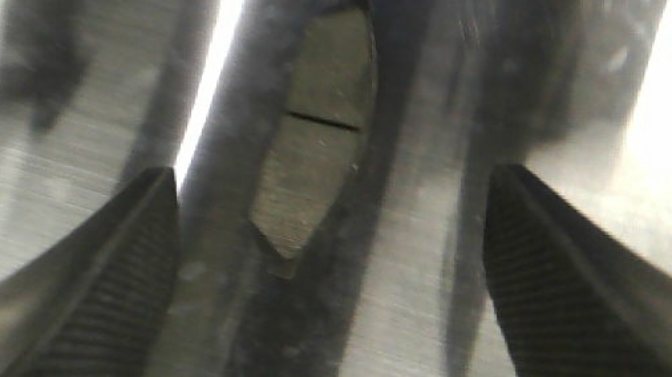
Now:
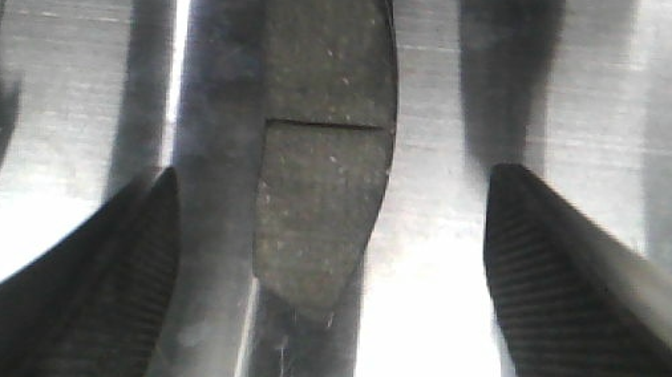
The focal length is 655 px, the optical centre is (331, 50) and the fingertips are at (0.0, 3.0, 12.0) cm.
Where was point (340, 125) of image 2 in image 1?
[330, 121]
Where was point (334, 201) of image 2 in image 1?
[315, 170]
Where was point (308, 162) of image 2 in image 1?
[305, 141]
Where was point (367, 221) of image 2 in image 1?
[336, 188]
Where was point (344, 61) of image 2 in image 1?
[342, 81]
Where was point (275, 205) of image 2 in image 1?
[276, 167]
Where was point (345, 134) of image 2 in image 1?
[333, 127]
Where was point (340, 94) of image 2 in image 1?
[335, 101]
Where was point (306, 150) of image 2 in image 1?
[305, 133]
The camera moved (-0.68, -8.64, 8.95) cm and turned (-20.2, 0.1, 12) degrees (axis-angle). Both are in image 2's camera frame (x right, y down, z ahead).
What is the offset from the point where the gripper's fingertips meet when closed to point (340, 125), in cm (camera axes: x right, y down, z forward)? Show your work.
Match in image 1: (330, 121)
Lens distortion: small
With the camera's turn undone = (330, 121) rotated by (20.2, -0.1, -12) degrees = (319, -113)
Parallax in y = -113 - 125 = -238 px
Pixels from centre = -113 - 50 = -163 px
Depth = (focal length × move down - pixels from centre × move ahead) / parallax = (655 × (-8.64) - (-163) × 8.95) / (-238) = (-5659.2 - (-1458.85)) / (-238) = -4200.35 / (-238) = 17.6 cm
Right of the camera = (x - centre x) × depth / focal length = (340 - 331) × 17.6 / 655 = 0.2 cm
Down from the camera = (y - centre y) × depth / focal length = (125 - 50) × 17.6 / 655 = 2.0 cm
From the fingertips = (right, down, depth) - fingertips = (0.2, 2.0, 17.6) - (0.0, 3.0, 12.0) = (0.2, -1.0, 5.6) cm
Between the fingers? no
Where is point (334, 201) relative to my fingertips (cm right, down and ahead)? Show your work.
Match in image 1: (315, 170)
Lens distortion: small
With the camera's turn undone = (315, 170) rotated by (20.2, -0.1, -12) degrees = (315, -61)
Parallax in y = -61 - 201 = -262 px
Pixels from centre = -61 - 50 = -111 px
Depth = (focal length × move down - pixels from centre × move ahead) / parallax = (655 × (-8.64) - (-111) × 8.95) / (-262) = (-5659.2 - (-993.45)) / (-262) = -4665.75 / (-262) = 17.8 cm
Right of the camera = (x - centre x) × depth / focal length = (334 - 331) × 17.8 / 655 = 0.1 cm
Down from the camera = (y - centre y) × depth / focal length = (201 - 50) × 17.8 / 655 = 4.1 cm
From the fingertips = (right, down, depth) - fingertips = (0.1, 4.1, 17.8) - (0.0, 3.0, 12.0) = (0.1, 1.1, 5.8) cm
Between the fingers? no
